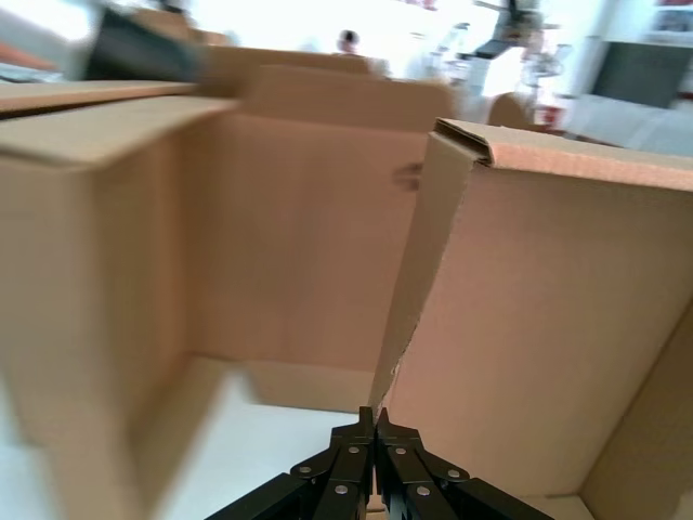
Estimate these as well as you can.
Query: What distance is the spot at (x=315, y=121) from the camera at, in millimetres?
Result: Measured from the camera, the spot at (x=315, y=121) is 324 mm away.
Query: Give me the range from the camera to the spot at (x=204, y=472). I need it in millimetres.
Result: The distance from the camera to the spot at (x=204, y=472) is 323 mm.
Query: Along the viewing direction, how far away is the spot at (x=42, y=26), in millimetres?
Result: The camera is separated from the spot at (x=42, y=26) by 326 mm.
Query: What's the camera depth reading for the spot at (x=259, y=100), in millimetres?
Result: The distance between the lens and the spot at (x=259, y=100) is 319 mm.
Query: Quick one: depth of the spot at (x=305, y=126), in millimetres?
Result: The spot at (x=305, y=126) has a depth from the camera of 327 mm.
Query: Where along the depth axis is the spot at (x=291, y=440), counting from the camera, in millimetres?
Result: The camera sees the spot at (x=291, y=440) at a depth of 363 mm.
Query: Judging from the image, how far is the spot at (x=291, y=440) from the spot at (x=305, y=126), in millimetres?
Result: The actual distance between the spot at (x=291, y=440) and the spot at (x=305, y=126) is close to 261 mm.
